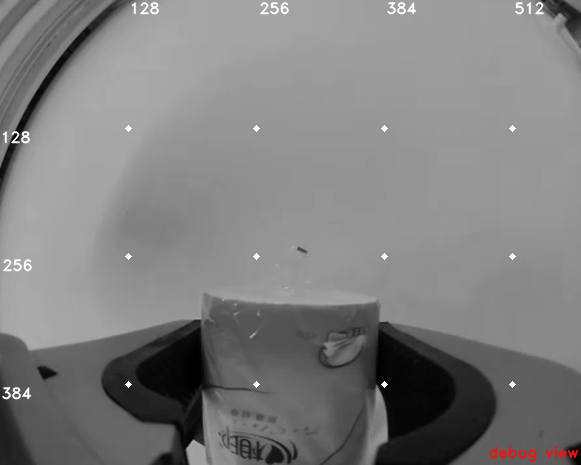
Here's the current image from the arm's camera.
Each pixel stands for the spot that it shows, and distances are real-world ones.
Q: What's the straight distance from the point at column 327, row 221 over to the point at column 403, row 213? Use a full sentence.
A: The distance separating the point at column 327, row 221 and the point at column 403, row 213 is roughly 6.7 centimeters.
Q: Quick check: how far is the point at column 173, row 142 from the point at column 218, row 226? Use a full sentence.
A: The straight-line distance between the point at column 173, row 142 and the point at column 218, row 226 is 11.9 centimeters.
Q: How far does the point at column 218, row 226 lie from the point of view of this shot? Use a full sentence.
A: The distance from the camera to the point at column 218, row 226 is 17.6 centimeters.
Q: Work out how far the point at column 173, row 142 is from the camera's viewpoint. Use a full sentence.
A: From where the picture was taken, the point at column 173, row 142 is about 19.2 centimeters away.
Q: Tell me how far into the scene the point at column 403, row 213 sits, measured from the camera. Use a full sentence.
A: The camera is separated from the point at column 403, row 213 by 15.3 centimeters.
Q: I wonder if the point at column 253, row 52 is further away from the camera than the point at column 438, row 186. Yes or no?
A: Yes
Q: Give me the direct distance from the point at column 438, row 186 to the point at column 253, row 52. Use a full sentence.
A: The estimated distance from the point at column 253, row 52 to the point at column 438, row 186 is 25.6 centimeters.
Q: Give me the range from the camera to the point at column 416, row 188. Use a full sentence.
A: The camera depth at the point at column 416, row 188 is 15.3 centimeters.
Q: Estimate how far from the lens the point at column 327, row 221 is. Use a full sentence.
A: Seen from the camera, the point at column 327, row 221 lies at a depth of 16.3 centimeters.
